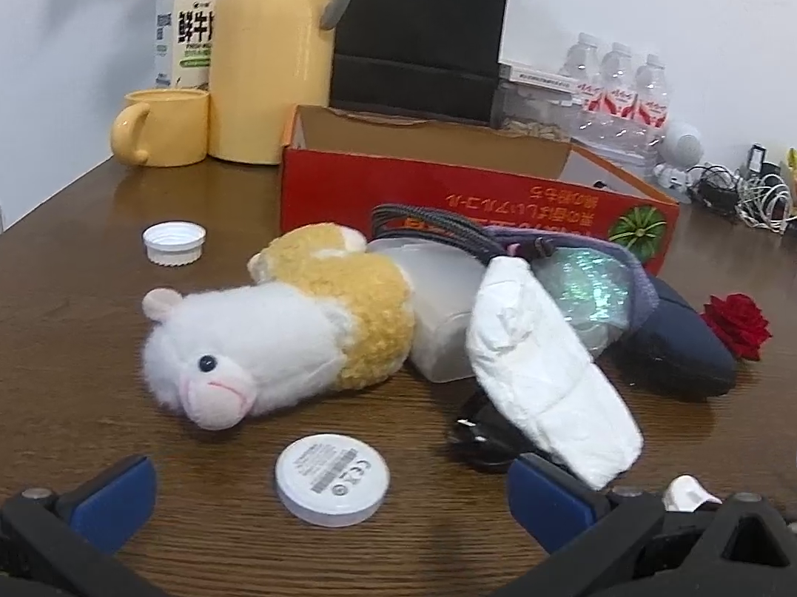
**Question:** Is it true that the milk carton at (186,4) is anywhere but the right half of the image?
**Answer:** Yes

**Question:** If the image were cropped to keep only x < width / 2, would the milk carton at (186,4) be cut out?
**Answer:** No

